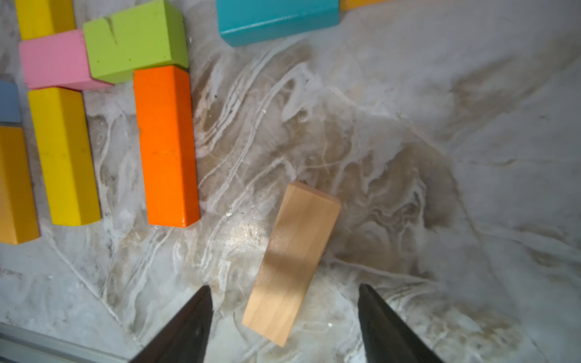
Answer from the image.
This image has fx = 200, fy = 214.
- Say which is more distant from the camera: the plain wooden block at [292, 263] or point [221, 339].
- Point [221, 339] is more distant.
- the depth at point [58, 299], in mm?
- About 188 mm.
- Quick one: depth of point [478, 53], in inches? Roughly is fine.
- About 4 in from the camera.
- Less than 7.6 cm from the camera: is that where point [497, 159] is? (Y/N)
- N
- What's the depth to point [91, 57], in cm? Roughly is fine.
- 12 cm.
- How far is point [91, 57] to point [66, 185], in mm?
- That's roughly 84 mm.
